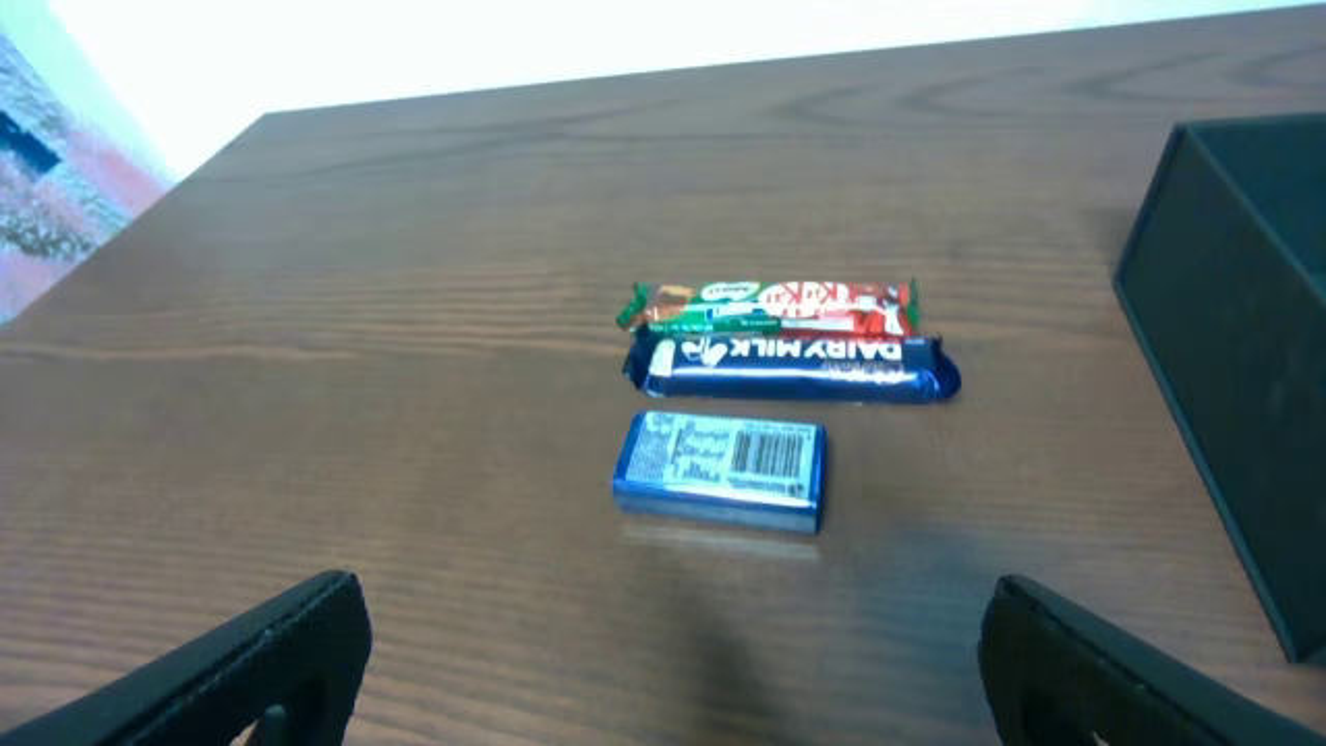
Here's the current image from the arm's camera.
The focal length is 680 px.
<question>Based on the image, is the barcode packet more than 1 inch across? Answer yes or no.</question>
<answer>Yes.</answer>
<question>What is the camera-frame offset (left/right, up/down, forward/back) of the barcode packet at (730, 469) relative to the KitKat bar at (780, 309)? Report lengths in inches. Use signs: + is right and up and forward.</question>
<answer>[-1.1, -2.5, -2.4]</answer>
<question>Hey, can you tell me if the blue wrapper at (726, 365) is narrower than 0.62 inches? Answer yes or no.</question>
<answer>No.</answer>
